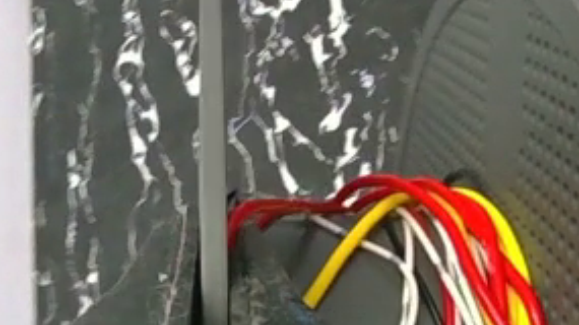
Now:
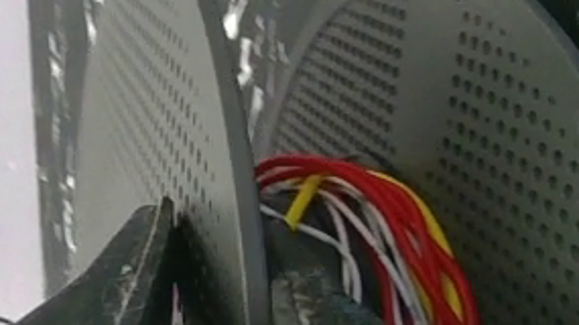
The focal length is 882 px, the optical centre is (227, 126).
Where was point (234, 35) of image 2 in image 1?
[339, 127]
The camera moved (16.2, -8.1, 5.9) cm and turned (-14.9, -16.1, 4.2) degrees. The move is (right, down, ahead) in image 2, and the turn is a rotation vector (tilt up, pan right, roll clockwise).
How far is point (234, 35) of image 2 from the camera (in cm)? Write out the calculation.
Same point in image 1: (339, 127)
Lens distortion: small
Corrected for the turn = (339, 127) rotated by (14.9, 16.1, -4.2) degrees = (609, -138)
Shift in x = 609 - 234 = 375 px
Pixels from centre = 609 - 227 = 382 px
Depth = (focal length · move right - pixels from centre · move ahead) / shift = (882 · 16.2 - 382 · 5.9) / 375 = (14288.4 - 2253.8) / 375 = 12034.6 / 375 = 32.1 cm
